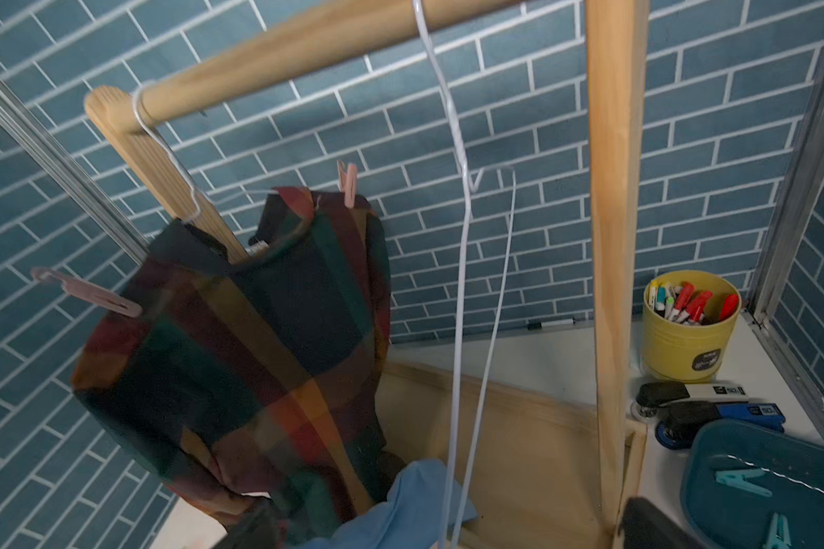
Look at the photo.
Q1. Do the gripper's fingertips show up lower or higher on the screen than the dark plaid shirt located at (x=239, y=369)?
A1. lower

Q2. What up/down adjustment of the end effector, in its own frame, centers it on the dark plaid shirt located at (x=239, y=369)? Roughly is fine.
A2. down by 16 cm

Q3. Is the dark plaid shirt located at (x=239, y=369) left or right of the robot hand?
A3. left

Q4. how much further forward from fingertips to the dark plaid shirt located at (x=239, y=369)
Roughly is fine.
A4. roughly 29 cm

